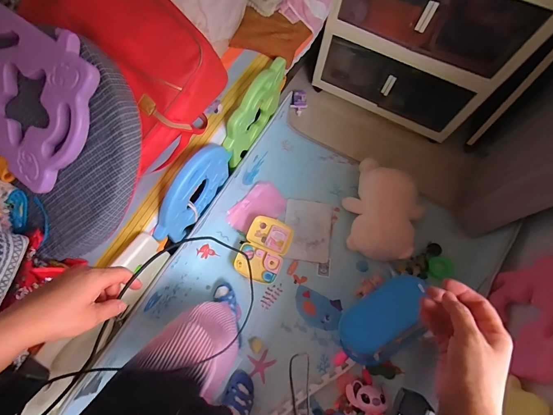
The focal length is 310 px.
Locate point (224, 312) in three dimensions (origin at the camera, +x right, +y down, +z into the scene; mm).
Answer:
(-195, 382, 1119)

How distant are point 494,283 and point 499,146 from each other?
590 mm

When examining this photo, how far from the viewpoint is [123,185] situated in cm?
72.6

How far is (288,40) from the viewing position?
1129 millimetres

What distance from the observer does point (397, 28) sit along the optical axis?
1246 mm

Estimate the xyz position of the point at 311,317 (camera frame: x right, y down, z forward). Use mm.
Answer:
(138, 465, 1347)

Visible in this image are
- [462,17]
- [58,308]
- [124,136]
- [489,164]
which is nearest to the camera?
[58,308]

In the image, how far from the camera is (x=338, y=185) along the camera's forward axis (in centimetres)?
159.1

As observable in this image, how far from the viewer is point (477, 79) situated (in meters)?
1.30

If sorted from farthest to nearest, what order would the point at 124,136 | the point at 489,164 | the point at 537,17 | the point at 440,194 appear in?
the point at 440,194 > the point at 489,164 > the point at 537,17 > the point at 124,136

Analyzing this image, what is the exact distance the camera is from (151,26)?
714mm

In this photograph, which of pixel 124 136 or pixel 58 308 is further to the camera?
pixel 124 136

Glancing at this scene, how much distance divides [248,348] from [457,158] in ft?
4.28

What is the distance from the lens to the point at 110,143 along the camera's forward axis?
0.70 meters

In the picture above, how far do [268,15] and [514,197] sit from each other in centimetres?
113.8

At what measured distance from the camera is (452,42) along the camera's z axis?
1231 mm

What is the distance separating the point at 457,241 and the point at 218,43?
130.0cm

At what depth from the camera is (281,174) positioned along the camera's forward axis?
5.249 feet

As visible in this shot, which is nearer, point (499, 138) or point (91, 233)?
point (91, 233)

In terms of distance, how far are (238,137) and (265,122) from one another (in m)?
0.23

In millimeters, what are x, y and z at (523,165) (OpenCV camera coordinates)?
(874, -150, 1227)

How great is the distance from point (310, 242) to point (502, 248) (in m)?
0.71

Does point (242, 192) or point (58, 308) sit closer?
point (58, 308)
